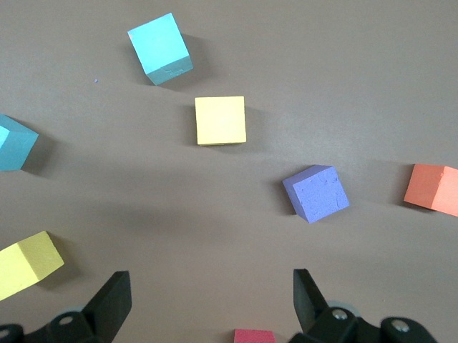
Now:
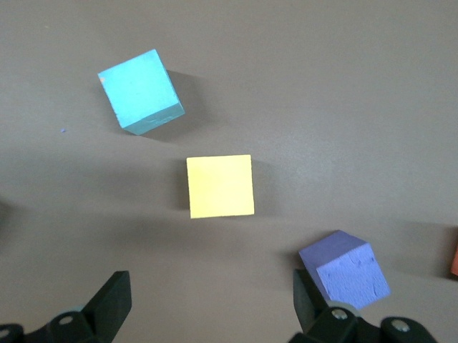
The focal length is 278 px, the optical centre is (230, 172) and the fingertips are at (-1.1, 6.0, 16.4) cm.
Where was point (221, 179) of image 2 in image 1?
[221, 114]
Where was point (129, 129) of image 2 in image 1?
[151, 77]
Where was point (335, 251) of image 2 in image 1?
[308, 174]
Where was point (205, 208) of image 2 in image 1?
[209, 136]
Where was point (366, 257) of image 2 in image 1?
[331, 177]
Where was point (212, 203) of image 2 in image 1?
[214, 132]
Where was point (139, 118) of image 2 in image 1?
[158, 66]
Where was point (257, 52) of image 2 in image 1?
[251, 19]
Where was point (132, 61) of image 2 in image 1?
[154, 22]
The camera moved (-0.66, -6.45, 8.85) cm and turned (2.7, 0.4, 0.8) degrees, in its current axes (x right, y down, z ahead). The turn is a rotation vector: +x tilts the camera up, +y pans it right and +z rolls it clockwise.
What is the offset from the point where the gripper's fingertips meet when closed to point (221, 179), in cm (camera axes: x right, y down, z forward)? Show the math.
Same point in image 1: (221, 114)
Lens distortion: small
Without the rotation = (221, 114) rotated by (-2.7, -0.4, -0.8) degrees = (218, 128)
Parallax in y = 128 - 179 = -51 px
Pixels from centre = 128 - 172 = -44 px
Depth = (focal length * move down - pixels from centre * move ahead) / parallax = (278 * (-6.45) - (-44) * 8.85) / (-51) = (-1793.1 - (-389.4)) / (-51) = -1403.7 / (-51) = 27.5 cm
Right of the camera = (x - centre x) * depth / focal length = (221 - 230) * 27.5 / 278 = -0.9 cm
Down from the camera = (y - centre y) * depth / focal length = (179 - 172) * 27.5 / 278 = 0.7 cm
From the fingertips = (right, down, depth) - fingertips = (-0.9, 0.7, 27.5) - (-1.1, 6.0, 16.4) = (0.2, -5.3, 11.1) cm
Between the fingers? no
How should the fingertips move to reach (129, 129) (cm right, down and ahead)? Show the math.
Same point in image 1: (151, 77)
Lens distortion: small
Without the rotation = (151, 77) rotated by (-2.7, -0.4, -0.8) degrees = (149, 92)
Parallax in y = 92 - 129 = -37 px
Pixels from centre = 92 - 172 = -80 px
Depth = (focal length * move down - pixels from centre * move ahead) / parallax = (278 * (-6.45) - (-80) * 8.85) / (-37) = (-1793.1 - (-708)) / (-37) = -1085.1 / (-37) = 29.3 cm
Right of the camera = (x - centre x) * depth / focal length = (129 - 230) * 29.3 / 278 = -10.6 cm
Down from the camera = (y - centre y) * depth / focal length = (129 - 172) * 29.3 / 278 = -4.5 cm
From the fingertips = (right, down, depth) - fingertips = (-10.6, -4.5, 29.3) - (-1.1, 6.0, 16.4) = (-9.5, -10.5, 12.9) cm
Between the fingers? no
